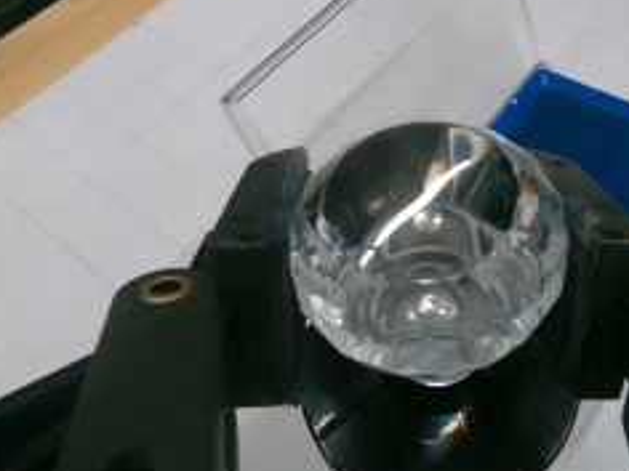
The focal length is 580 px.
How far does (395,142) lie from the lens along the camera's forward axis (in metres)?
0.10

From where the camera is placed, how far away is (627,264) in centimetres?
7.8

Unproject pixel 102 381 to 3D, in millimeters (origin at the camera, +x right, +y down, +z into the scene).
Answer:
(-23, 16, 65)

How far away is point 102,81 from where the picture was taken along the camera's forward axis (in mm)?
328

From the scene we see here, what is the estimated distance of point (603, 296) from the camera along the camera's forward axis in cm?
8.0

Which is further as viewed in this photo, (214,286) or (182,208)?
(182,208)

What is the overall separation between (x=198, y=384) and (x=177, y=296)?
0.02 meters

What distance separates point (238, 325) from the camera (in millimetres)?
87

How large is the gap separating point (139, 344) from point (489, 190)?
57 millimetres

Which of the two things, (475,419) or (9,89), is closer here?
(475,419)

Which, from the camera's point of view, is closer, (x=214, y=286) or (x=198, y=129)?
(x=214, y=286)

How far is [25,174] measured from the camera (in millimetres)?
299

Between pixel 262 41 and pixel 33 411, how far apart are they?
278 mm

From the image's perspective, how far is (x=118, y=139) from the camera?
0.985 feet

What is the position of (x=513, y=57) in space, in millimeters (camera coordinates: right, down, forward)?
(100, -90, 282)

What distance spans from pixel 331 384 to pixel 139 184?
20.4cm

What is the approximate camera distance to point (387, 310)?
85 mm
